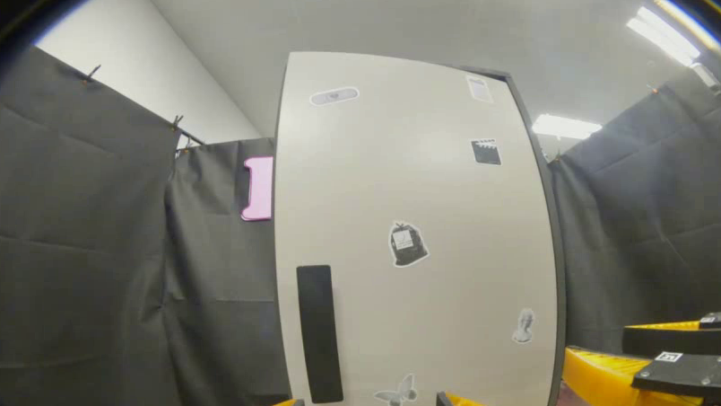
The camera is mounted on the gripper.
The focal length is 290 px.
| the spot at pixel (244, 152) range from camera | 110.6 cm. |
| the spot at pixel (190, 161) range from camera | 105.1 cm. |
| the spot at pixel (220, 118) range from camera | 193.0 cm. |
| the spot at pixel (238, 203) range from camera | 101.3 cm. |
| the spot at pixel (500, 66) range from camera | 174.8 cm. |
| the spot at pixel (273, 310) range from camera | 84.3 cm. |
